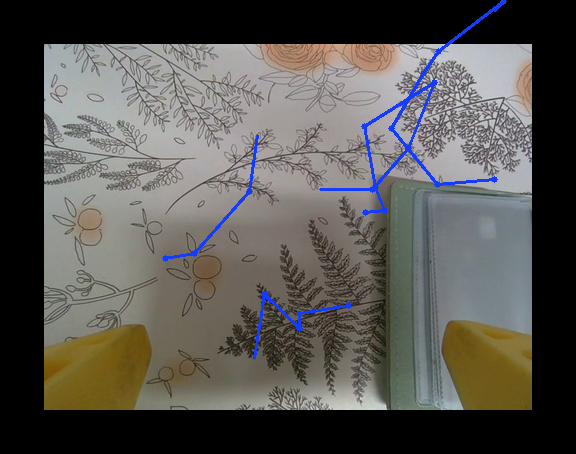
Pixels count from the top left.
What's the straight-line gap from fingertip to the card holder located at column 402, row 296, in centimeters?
6.0
